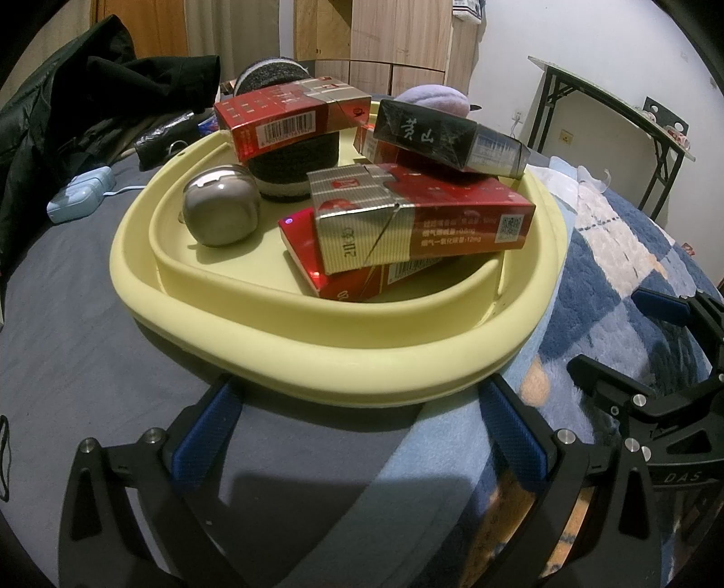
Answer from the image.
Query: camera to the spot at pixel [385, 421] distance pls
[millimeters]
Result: 97 millimeters from the camera.
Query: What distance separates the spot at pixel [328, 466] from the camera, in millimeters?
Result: Roughly 85 millimeters from the viewpoint.
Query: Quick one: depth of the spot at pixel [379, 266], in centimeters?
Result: About 11.4 centimeters from the camera.
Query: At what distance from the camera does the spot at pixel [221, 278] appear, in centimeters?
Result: Looks like 10.0 centimeters.
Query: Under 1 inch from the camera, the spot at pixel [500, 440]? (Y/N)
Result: N
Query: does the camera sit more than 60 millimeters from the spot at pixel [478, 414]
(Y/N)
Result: Y
